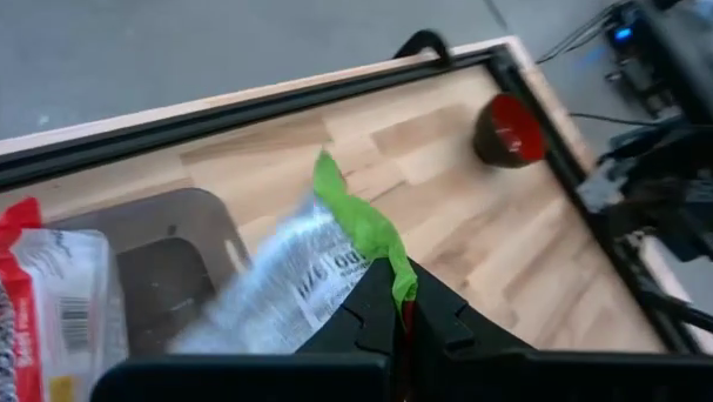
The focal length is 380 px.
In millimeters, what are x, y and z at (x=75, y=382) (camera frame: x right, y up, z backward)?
(-143, -92, -189)

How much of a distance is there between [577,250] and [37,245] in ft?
2.24

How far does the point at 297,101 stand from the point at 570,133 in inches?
23.23

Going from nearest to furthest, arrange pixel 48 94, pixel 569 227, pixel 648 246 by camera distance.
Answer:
pixel 569 227 → pixel 648 246 → pixel 48 94

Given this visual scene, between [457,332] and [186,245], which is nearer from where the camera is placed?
[457,332]

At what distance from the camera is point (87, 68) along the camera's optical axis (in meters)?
1.20

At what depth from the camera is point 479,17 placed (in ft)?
8.74

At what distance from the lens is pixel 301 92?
17.47 inches

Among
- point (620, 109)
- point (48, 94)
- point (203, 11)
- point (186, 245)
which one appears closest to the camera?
point (186, 245)

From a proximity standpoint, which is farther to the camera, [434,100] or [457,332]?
[434,100]

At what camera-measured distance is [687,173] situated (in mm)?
638

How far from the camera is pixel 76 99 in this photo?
115.5 cm

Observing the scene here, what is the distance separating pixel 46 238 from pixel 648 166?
33.68 inches

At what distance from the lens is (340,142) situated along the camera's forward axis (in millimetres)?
461

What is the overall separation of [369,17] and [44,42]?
1433mm

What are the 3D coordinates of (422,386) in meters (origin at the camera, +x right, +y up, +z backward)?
(0.013, -0.035, -0.072)

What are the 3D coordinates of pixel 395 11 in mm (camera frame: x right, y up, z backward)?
(221, 1084, -2179)

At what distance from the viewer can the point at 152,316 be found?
0.962 ft

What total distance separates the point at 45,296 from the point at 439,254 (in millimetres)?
384

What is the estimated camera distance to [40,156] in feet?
0.94

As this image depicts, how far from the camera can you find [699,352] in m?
0.66

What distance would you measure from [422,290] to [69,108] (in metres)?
1.41

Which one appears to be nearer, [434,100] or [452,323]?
[452,323]
